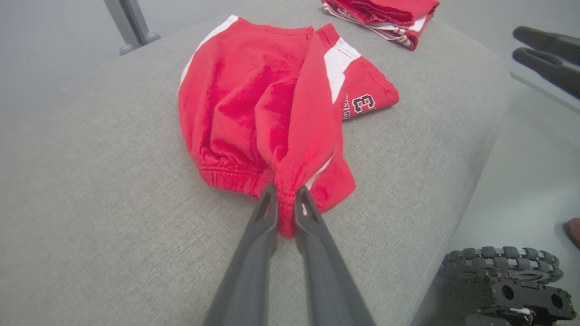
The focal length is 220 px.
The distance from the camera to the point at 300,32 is 32.0 centimeters.
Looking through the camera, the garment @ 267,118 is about 17.3 centimeters away.
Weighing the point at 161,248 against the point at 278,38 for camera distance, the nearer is the point at 161,248.
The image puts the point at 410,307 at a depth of 18.7 centimeters.
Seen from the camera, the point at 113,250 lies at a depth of 16.9 centimeters.
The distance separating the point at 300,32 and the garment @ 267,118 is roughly 22.2 centimeters.
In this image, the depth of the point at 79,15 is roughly 42.9 centimeters.
